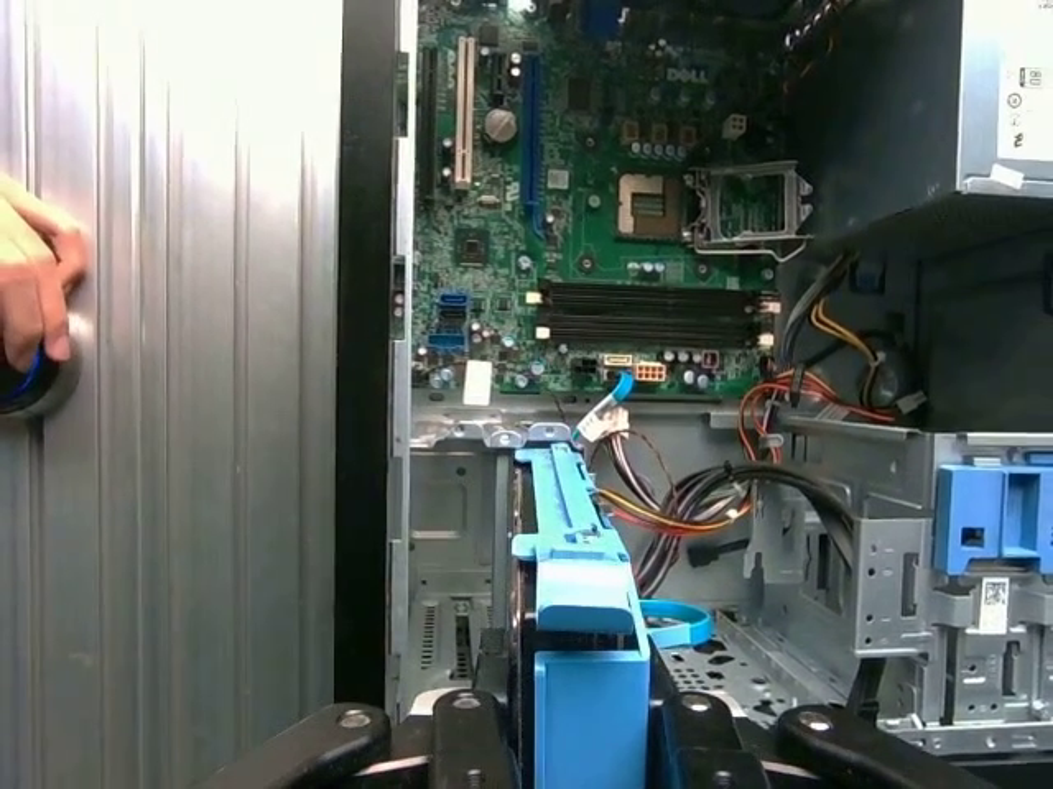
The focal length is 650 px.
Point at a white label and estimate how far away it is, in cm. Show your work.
Location: (992, 623)
Endpoints: (992, 634), (995, 578)
Size in pixels = √((995 − 992)² + (634 − 578)²) = 56 px
True size ≈ 2.5 cm
Depth = focal length × true size / size in pixels = 650 × 2.5 / 56 = 29.0 cm
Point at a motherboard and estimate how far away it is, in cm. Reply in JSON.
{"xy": [612, 198], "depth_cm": 40.4}
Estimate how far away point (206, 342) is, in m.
0.398
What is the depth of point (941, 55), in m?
0.289
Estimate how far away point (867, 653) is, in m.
0.278
